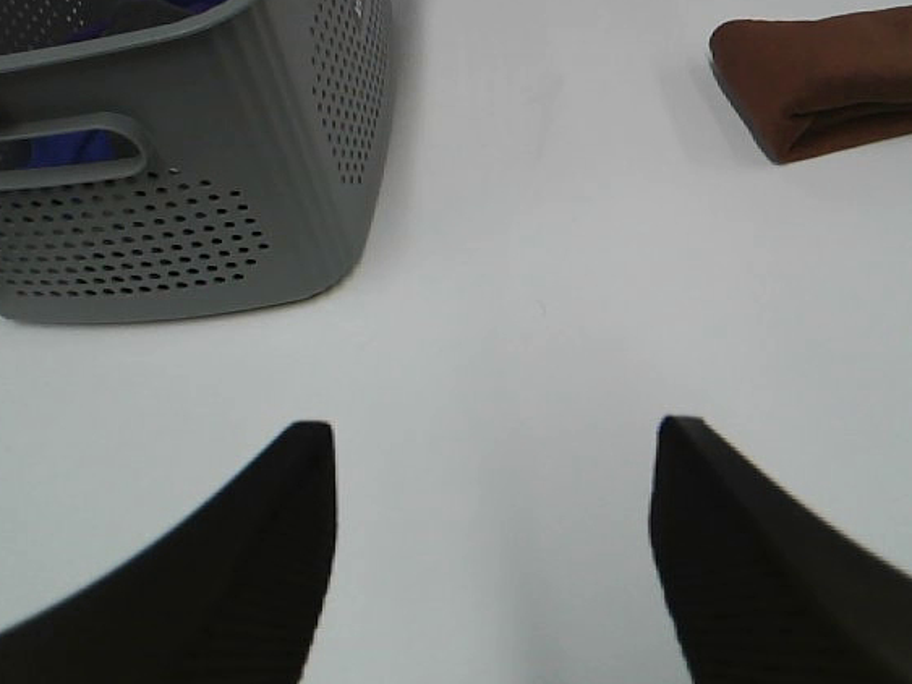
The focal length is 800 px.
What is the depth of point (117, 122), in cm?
34.3
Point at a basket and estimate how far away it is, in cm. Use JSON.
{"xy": [187, 187], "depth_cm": 38.4}
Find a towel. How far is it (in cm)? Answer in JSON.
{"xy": [867, 72], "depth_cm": 47.3}
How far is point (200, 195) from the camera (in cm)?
38.4
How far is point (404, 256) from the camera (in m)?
0.486
